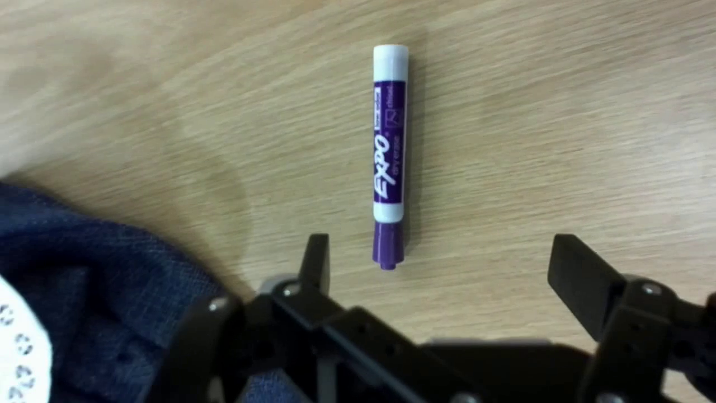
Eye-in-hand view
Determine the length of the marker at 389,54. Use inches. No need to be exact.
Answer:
5 inches
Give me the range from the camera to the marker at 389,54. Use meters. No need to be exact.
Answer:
0.21 meters
